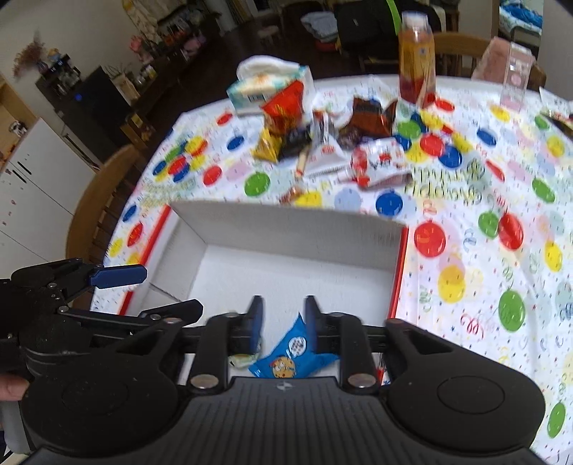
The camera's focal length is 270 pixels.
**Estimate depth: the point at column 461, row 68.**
590 millimeters

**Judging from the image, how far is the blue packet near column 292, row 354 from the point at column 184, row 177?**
402 millimeters

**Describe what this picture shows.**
A black gripper reaches over an open white-lined box holding a blue packet, on a table with a colorful dotted cloth where several small packaged items and a bottle sit behind the box.

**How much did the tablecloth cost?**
The photo can't show what the tablecloth cost.

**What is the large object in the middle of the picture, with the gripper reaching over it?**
An open box with a white inside

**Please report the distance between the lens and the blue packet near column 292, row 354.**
262 millimeters

